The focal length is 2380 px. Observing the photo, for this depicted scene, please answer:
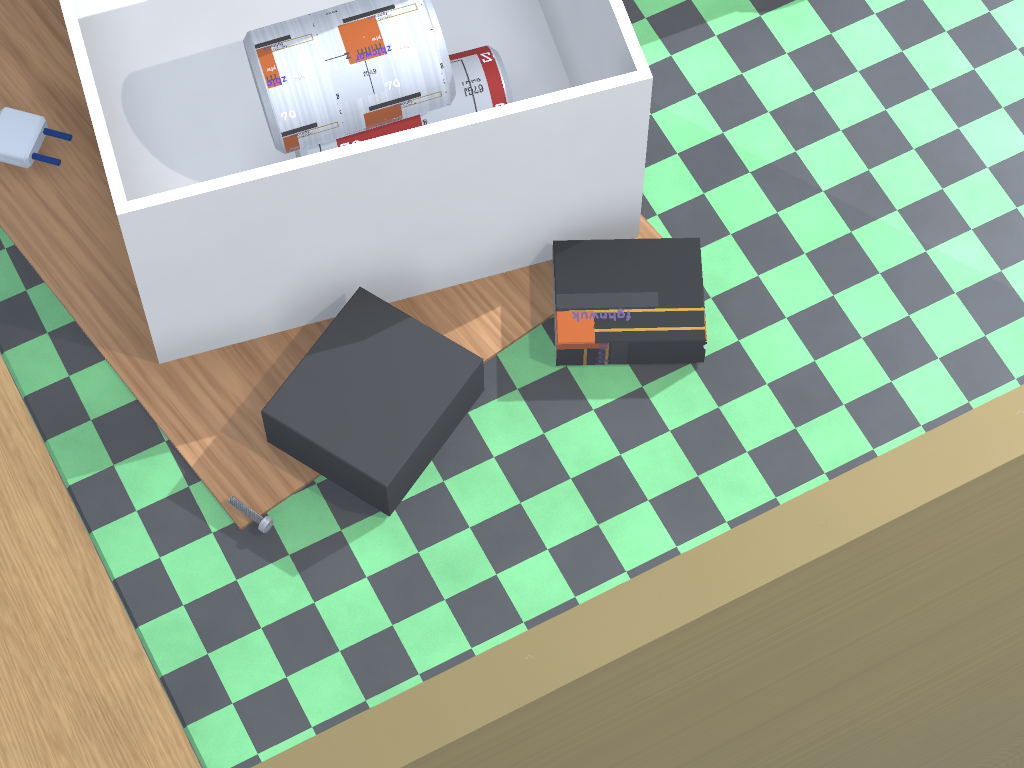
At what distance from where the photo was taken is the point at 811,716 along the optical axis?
86.3cm

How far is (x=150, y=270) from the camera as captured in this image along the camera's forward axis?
1324 mm

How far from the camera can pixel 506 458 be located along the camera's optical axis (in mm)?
1392

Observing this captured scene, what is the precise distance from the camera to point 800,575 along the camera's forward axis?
0.72 metres

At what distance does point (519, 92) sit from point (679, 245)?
0.16 m

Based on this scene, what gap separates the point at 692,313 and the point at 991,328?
0.18m

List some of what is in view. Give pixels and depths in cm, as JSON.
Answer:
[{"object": "can", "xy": [349, 70], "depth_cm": 136.3}, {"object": "box", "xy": [628, 301], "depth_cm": 140.3}]

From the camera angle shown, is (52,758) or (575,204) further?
(52,758)

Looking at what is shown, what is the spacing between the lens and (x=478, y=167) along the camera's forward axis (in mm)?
1333

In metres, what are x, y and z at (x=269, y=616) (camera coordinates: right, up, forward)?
(-0.137, -0.131, 1.347)

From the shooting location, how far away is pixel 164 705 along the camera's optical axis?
2004 mm

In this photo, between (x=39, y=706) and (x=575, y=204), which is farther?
(x=39, y=706)

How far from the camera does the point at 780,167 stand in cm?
148.3

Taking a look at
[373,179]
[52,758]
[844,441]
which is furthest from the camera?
[52,758]

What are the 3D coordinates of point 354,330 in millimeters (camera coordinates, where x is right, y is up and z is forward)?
(-91, 31, 1380)

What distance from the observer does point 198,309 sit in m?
1.38

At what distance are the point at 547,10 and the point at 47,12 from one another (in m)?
0.32

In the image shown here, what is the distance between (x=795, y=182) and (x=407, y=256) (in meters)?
0.26
